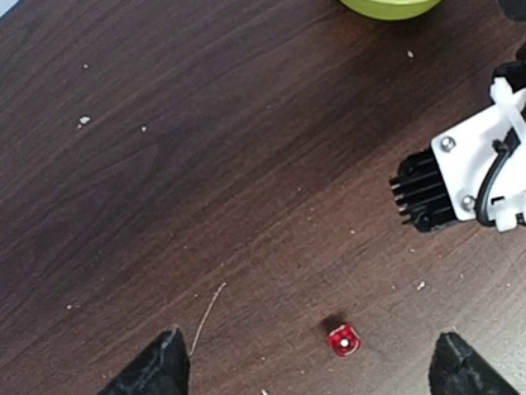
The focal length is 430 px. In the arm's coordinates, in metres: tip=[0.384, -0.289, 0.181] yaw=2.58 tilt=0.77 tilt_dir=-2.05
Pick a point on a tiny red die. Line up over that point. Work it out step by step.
Tiny red die: at (342, 339)
Going straight down, the gripper lands at: (328, 310)
Error right in the picture ≈ 0.009 m
Error up in the picture ≈ -0.018 m
Picture right, in the arm's axes = (cos(yaw), sin(yaw)) = (cos(2.58), sin(2.58)) = (-0.846, 0.533)
Picture up, in the arm's axes = (-sin(yaw), cos(yaw)) = (-0.533, -0.846)
Move = error right × picture right + error up × picture up = 0.009 × (-0.846, 0.533) + (-0.018) × (-0.533, -0.846) = (0.002, 0.020) m
Goal = tip + move = (0.384, -0.289) + (0.002, 0.020) = (0.386, -0.269) m
Length of the move = √(0.002² + 0.020²) = 0.02010 m
Lined up already (within 0.02 m)? 0.02010 ≥ 0.02, so no
